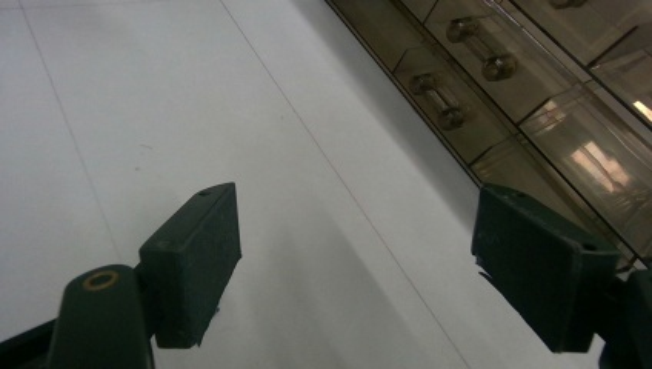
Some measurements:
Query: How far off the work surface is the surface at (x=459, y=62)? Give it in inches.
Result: About 1.6 in
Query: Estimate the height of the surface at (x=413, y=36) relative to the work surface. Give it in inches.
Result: About 1.1 in
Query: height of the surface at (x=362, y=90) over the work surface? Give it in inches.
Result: About 0.0 in
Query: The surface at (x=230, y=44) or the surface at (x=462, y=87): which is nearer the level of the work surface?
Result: The surface at (x=230, y=44)
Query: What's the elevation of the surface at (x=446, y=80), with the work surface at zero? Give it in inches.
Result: About 1.1 in
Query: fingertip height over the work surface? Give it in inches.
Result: About 1.2 in
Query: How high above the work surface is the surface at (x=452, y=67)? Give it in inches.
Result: About 1.4 in
